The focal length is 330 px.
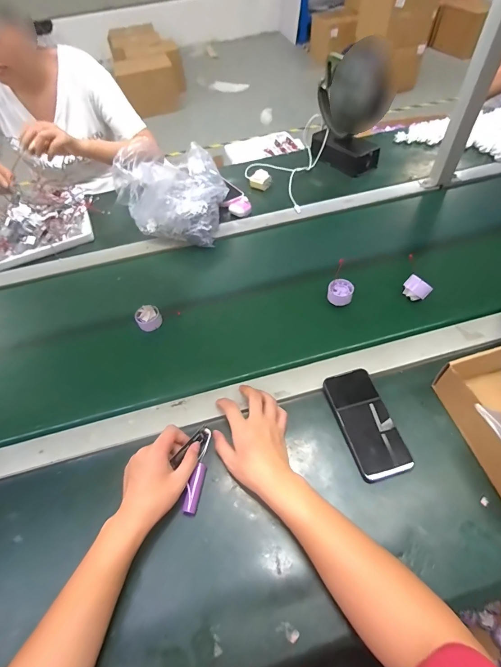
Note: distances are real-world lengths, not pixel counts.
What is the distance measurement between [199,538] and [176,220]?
62.6 centimetres

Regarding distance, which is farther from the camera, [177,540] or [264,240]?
[264,240]

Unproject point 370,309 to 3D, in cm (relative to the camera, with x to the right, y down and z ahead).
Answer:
(23.3, -4.6, 64.5)

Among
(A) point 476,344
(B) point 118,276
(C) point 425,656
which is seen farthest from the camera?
(B) point 118,276

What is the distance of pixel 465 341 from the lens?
1.903 feet

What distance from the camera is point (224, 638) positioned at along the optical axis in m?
0.381

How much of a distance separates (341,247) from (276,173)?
0.937 feet

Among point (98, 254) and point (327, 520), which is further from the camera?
point (98, 254)

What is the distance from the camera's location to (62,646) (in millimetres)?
346

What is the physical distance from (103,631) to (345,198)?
3.178 ft

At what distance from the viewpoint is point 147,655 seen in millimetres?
376

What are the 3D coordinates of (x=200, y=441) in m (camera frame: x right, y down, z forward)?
(-0.075, 0.163, 0.498)

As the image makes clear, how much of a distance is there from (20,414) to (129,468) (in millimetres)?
389

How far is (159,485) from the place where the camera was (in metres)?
0.429

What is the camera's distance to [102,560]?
0.387 metres

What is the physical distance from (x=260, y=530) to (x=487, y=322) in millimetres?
530

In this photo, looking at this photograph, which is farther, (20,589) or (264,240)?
(264,240)

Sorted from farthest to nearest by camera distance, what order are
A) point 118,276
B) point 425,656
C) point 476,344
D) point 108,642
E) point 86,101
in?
point 86,101 → point 118,276 → point 476,344 → point 108,642 → point 425,656

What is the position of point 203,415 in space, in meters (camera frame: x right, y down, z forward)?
(-0.075, 0.131, 0.532)

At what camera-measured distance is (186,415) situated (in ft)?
1.755

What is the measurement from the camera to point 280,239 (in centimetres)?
80.7

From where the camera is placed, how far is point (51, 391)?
2.254ft

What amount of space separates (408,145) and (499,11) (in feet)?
1.364
